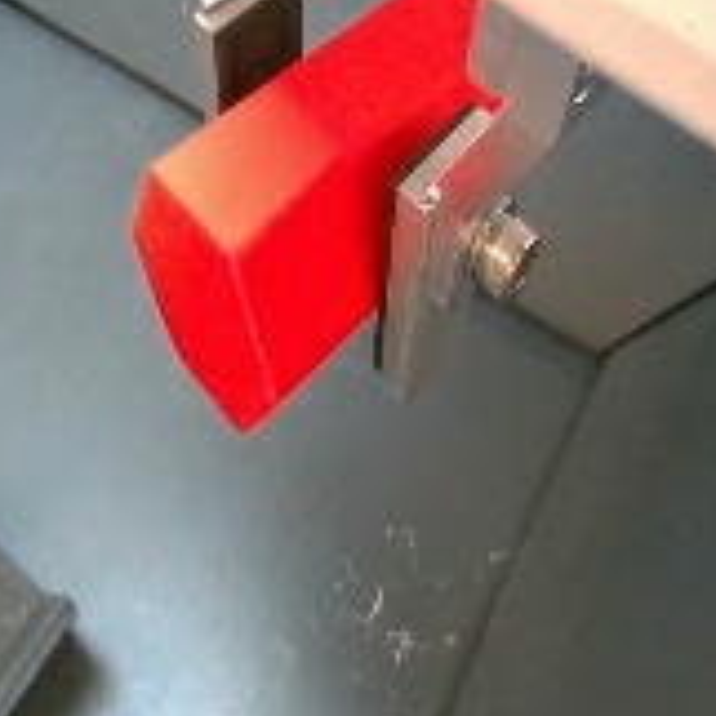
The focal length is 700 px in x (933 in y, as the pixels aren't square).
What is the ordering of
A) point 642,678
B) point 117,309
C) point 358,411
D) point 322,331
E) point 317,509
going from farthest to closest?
point 117,309, point 358,411, point 317,509, point 642,678, point 322,331

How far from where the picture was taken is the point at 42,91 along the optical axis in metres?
0.413

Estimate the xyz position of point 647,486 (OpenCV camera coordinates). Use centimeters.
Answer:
(10.2, 3.4, 25.2)

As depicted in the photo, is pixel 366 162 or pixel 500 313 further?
pixel 500 313

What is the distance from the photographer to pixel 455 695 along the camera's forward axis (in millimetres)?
254

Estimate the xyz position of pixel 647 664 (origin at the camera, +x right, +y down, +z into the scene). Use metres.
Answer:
(0.085, 0.068, 0.207)

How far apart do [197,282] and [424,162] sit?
0.040 m

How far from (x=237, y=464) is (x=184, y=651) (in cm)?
6.5

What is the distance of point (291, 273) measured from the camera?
11.2 centimetres

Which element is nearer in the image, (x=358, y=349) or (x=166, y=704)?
(x=166, y=704)

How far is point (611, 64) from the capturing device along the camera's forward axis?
6.9cm

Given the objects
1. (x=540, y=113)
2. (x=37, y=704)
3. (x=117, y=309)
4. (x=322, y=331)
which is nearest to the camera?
(x=540, y=113)

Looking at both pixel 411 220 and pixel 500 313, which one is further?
pixel 500 313

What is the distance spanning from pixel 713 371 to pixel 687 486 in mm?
45

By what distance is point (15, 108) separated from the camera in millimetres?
405

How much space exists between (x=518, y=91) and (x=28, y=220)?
12.90 inches

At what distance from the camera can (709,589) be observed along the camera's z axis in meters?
0.212

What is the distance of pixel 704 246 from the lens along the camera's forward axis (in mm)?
298

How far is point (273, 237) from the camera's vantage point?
107 millimetres

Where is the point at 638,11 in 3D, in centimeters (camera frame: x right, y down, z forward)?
(2.5, -2.3, 6.5)

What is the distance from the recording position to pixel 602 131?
0.310 meters

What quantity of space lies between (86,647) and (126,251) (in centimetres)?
16.0

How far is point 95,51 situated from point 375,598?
0.315m
